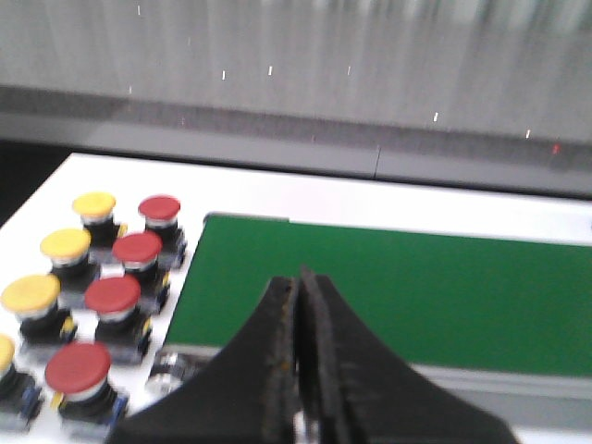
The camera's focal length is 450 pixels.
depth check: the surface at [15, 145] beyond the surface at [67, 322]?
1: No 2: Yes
2
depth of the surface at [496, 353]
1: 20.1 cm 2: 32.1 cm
2
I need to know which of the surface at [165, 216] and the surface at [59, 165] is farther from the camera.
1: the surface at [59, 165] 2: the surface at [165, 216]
1
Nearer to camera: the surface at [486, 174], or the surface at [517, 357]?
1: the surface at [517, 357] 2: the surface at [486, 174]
1
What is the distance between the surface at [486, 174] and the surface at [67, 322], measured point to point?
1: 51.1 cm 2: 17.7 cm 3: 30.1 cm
1
